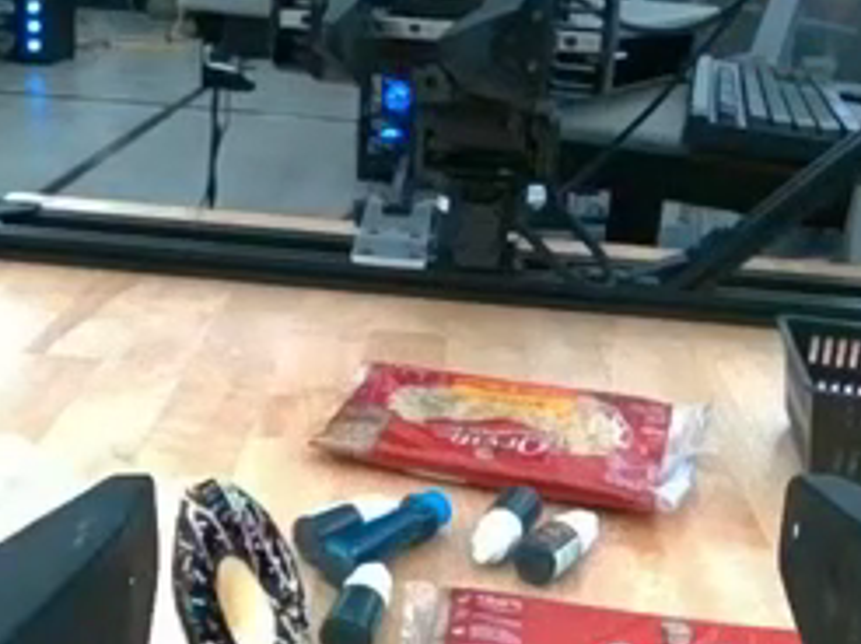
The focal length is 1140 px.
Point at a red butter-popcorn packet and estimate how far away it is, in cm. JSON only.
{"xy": [600, 446], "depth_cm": 52.9}
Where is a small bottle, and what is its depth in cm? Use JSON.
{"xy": [512, 516], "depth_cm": 45.8}
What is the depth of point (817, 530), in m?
0.101
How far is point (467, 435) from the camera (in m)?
0.529
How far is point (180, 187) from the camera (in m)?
3.720
